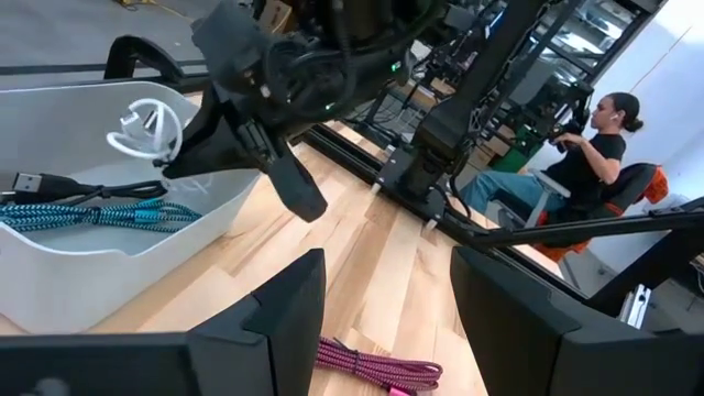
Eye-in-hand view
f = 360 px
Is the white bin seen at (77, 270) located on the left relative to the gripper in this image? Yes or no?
yes
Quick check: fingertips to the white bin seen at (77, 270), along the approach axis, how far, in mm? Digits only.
59
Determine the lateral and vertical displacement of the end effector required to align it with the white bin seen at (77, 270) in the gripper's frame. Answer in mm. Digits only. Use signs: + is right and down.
-151, 38
